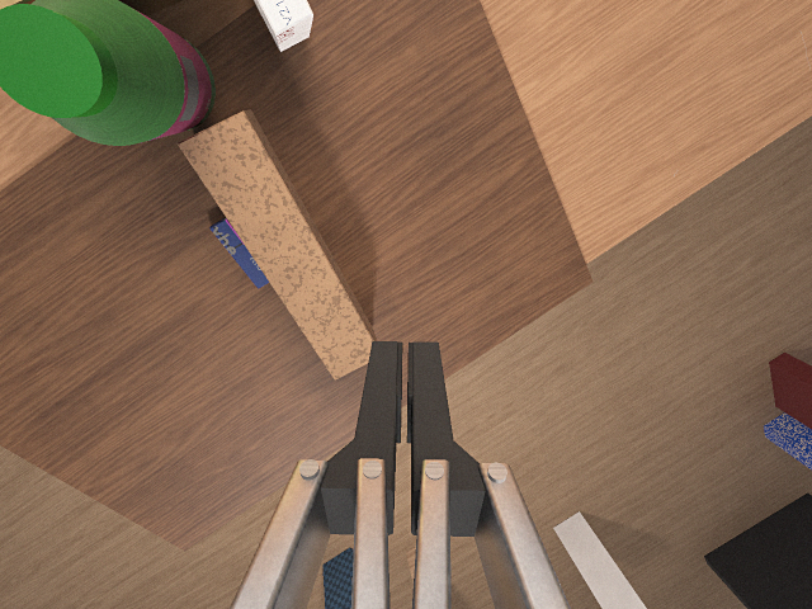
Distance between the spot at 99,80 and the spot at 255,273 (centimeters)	17.5
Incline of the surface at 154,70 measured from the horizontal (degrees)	63
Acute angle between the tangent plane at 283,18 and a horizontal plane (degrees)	1
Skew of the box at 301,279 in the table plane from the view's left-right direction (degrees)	67
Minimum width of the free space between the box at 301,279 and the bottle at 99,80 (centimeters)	0.4
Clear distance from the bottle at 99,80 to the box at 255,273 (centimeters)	5.5
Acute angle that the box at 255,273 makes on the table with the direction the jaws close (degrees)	62
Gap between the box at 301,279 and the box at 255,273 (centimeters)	0.6
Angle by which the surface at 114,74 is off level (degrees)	88
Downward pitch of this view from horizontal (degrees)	61
